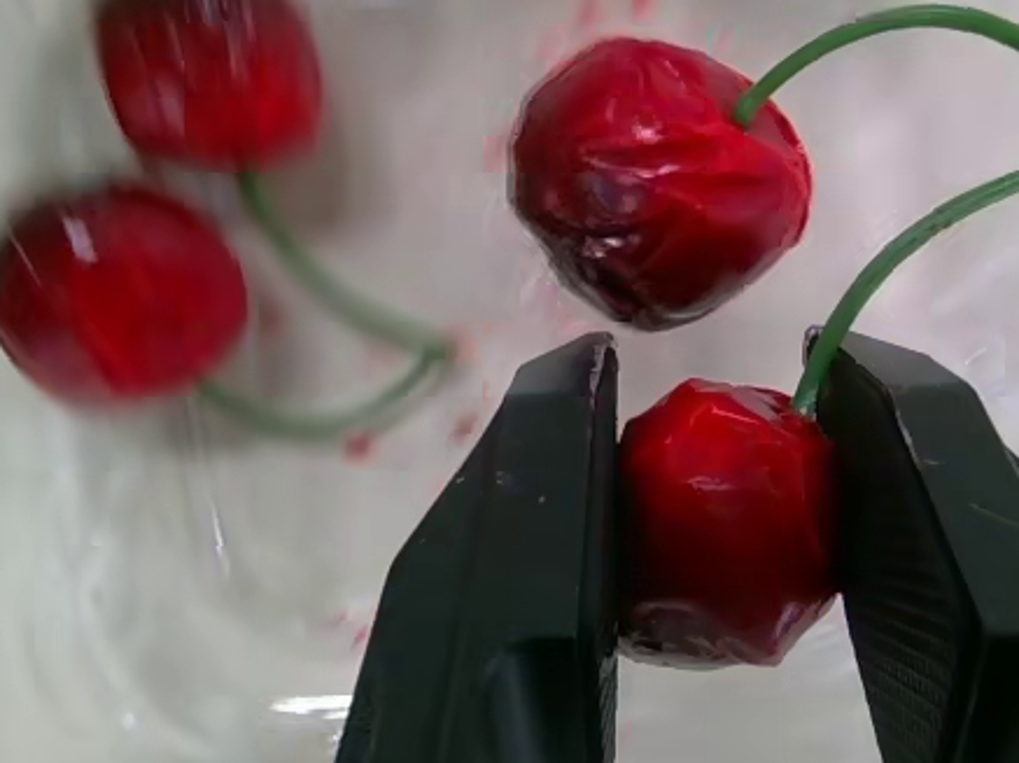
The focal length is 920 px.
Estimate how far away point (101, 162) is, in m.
0.13
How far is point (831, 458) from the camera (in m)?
0.09
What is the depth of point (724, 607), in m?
0.08
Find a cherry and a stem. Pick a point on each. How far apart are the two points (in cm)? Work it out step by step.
Cherry: pixel (115, 302), depth ≈ 11.4 cm
Stem: pixel (348, 306), depth ≈ 13.9 cm
Gap across the image ≈ 2.2 cm
Depth gap = 13.9 − 11.4 = 2.5 cm
Straight-line distance = √(gap across the image² + depth gap²) = √(2.2² + 2.5²) = 3.3 cm
